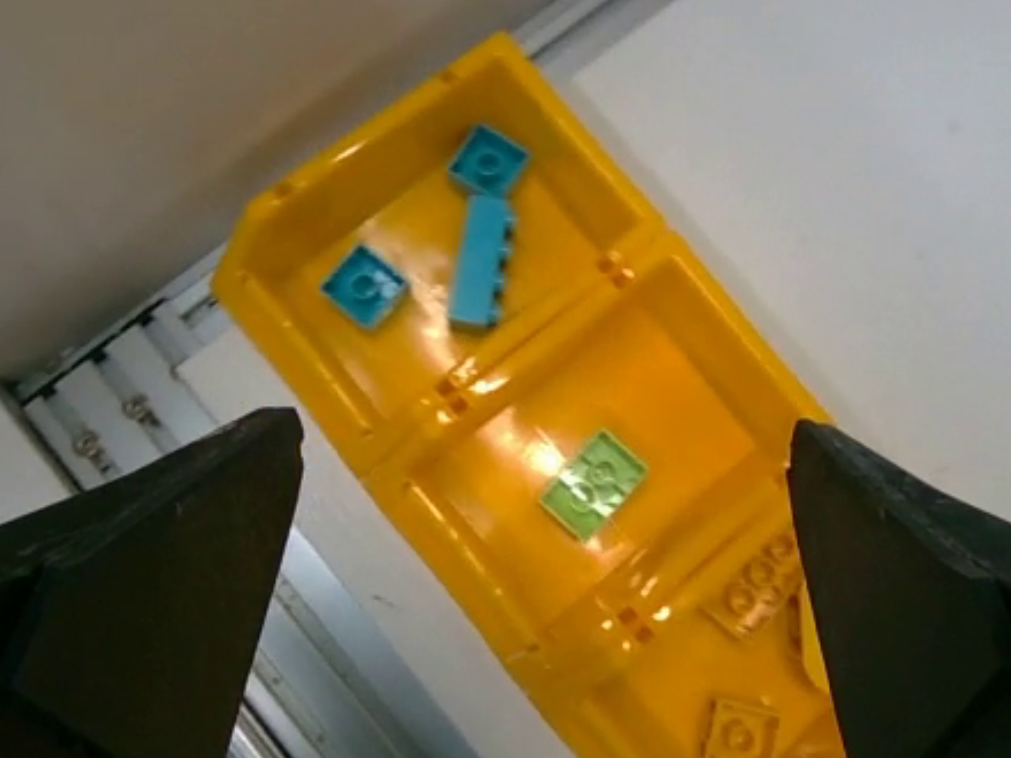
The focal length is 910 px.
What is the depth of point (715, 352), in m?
0.428
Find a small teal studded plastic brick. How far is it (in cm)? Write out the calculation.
Location: (364, 288)
Opposite edges: (341, 266), (391, 310)
Span in the image = √((391 − 341)² + (310 − 266)²) = 67 px
Actual span ≈ 3.3 cm
Distance = focal length × actual span / span in the image = 910 × 3.3 / 67 = 44.8 cm
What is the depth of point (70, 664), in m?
0.083
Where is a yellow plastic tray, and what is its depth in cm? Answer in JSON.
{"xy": [651, 637], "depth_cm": 36.6}
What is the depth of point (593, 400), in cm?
45.8
